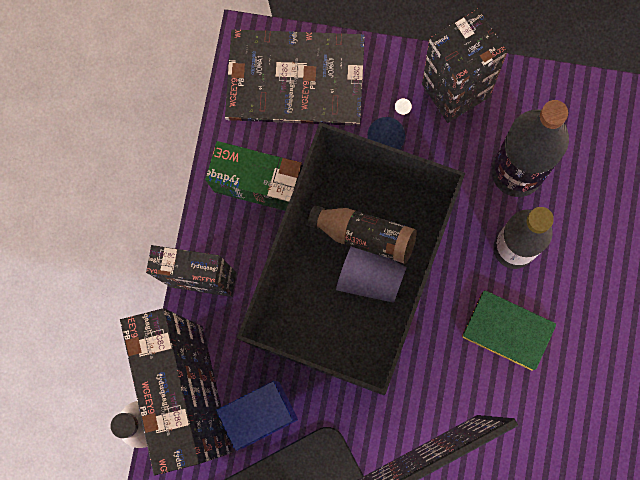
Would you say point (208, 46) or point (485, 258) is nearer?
point (485, 258)

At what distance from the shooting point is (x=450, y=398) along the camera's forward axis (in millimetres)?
1424

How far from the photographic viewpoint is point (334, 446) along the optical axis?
1411 mm

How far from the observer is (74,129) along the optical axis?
220.1cm

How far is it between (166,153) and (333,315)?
0.86 meters

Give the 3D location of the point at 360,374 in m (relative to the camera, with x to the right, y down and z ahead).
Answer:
(0.057, 0.190, 1.432)

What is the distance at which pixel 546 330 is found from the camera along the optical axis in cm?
140.7

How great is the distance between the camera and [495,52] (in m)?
1.30

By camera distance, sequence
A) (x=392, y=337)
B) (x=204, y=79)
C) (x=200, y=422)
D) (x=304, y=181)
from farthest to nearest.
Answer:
(x=204, y=79)
(x=392, y=337)
(x=304, y=181)
(x=200, y=422)

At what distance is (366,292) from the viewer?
4.585 feet

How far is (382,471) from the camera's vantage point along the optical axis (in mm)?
1206

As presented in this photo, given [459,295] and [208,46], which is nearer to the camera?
[459,295]

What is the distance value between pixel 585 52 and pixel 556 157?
0.74m

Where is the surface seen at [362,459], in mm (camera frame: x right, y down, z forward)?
(59, 307, 1416)

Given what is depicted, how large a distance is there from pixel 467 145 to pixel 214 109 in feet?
1.24

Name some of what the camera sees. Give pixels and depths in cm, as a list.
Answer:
- ball (387, 132): 143.4 cm

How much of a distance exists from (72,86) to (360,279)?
109.4 centimetres

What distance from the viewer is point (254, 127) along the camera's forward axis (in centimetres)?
150.1
